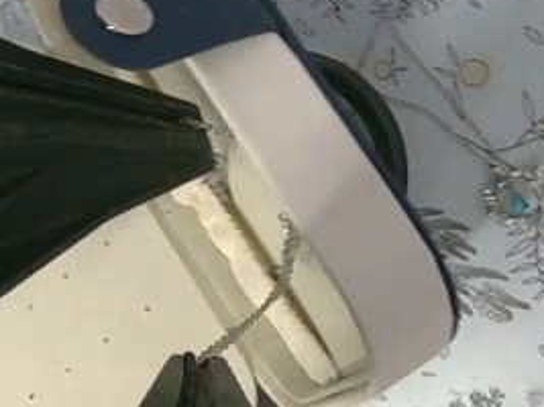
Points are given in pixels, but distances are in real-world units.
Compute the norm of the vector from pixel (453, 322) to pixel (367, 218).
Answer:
My estimate is 2.7 cm.
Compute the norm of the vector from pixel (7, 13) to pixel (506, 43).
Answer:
My estimate is 18.5 cm.
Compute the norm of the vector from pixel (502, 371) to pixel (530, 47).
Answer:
My estimate is 9.7 cm.
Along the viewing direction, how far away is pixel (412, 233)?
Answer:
The depth is 14.9 cm.
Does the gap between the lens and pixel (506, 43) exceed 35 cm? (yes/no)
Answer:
No.
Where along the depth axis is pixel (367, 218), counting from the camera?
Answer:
Roughly 14.8 cm from the viewpoint.
